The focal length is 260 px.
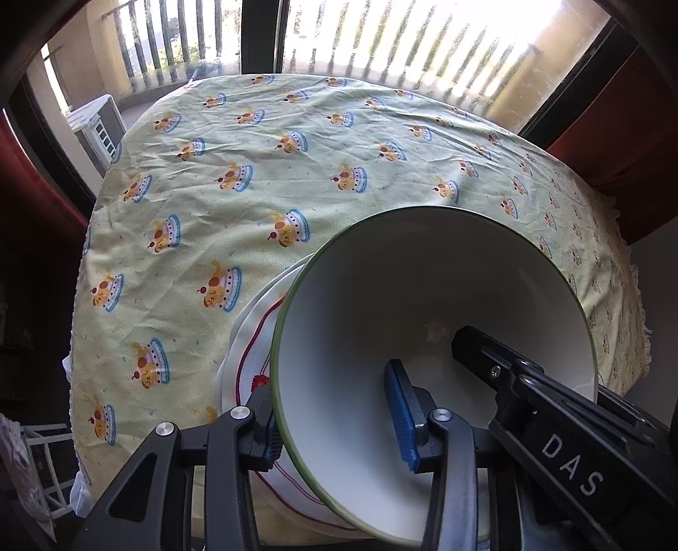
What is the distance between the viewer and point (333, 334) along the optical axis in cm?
10.6

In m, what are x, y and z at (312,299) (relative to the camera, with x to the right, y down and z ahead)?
(-0.011, 0.001, 0.093)

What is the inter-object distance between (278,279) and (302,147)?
0.562 feet

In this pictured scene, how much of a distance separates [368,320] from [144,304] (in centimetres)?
18.1

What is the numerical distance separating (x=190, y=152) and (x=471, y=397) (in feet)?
1.095

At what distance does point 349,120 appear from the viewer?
0.280 m

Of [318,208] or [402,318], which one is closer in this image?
[402,318]

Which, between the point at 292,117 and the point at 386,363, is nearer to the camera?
the point at 386,363

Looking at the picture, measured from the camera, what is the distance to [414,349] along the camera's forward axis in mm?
136

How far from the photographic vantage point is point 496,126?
0.376 metres

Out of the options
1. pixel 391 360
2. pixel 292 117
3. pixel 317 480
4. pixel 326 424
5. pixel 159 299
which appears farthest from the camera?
pixel 292 117

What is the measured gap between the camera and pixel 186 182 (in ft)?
0.684

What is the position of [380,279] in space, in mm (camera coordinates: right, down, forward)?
(18, -8, 120)

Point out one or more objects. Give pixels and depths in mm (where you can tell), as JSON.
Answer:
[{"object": "white rack", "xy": [49, 461]}, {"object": "pale yellow cloth", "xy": [263, 178], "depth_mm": 226}, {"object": "balcony railing", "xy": [382, 43]}, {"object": "top bowl", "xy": [424, 297], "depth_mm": 134}, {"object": "plates", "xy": [254, 339], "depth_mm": 134}]

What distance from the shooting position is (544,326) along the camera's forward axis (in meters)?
0.096

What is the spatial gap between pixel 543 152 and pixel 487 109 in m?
0.214

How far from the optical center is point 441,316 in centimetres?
13.6

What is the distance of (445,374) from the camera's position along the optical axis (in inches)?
5.15
